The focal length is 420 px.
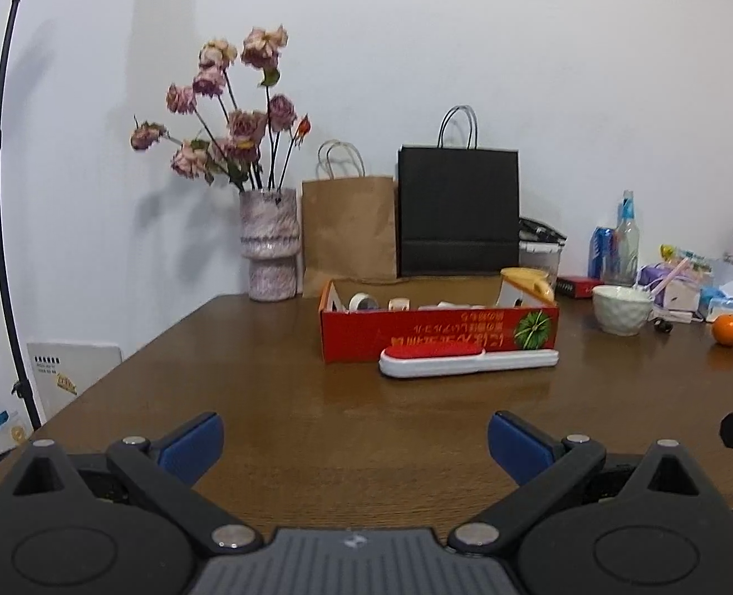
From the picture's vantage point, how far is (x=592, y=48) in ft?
2.754

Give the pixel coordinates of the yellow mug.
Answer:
(526, 281)

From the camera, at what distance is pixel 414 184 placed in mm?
844

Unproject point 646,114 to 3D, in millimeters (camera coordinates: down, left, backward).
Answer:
(-512, -773, -871)

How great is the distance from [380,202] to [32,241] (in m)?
1.080

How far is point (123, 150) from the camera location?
92.8 cm

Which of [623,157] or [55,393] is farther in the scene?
[55,393]

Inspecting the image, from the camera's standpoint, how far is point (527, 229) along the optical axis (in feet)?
2.848

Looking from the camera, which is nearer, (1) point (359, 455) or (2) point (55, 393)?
(1) point (359, 455)

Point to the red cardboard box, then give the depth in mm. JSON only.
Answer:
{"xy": [440, 331], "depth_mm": 539}

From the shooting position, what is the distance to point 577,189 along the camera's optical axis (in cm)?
93.2

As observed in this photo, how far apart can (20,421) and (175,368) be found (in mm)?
1279

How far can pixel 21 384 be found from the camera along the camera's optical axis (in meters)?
0.696

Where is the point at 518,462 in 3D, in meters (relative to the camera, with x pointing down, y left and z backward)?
(0.050, -0.047, -0.114)

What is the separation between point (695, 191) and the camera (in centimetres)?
91.0

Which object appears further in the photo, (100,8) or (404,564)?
(100,8)

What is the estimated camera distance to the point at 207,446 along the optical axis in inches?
4.66

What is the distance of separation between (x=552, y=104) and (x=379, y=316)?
76.6 centimetres

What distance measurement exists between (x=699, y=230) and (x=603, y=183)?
39.2 cm

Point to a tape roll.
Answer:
(362, 302)
